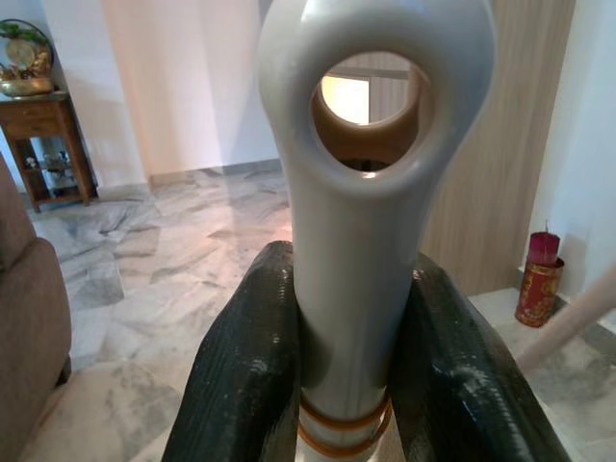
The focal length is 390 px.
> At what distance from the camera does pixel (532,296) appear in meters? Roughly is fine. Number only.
1.16
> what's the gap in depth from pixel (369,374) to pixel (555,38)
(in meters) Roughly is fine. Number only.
0.96
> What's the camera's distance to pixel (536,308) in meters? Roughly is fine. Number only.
1.16
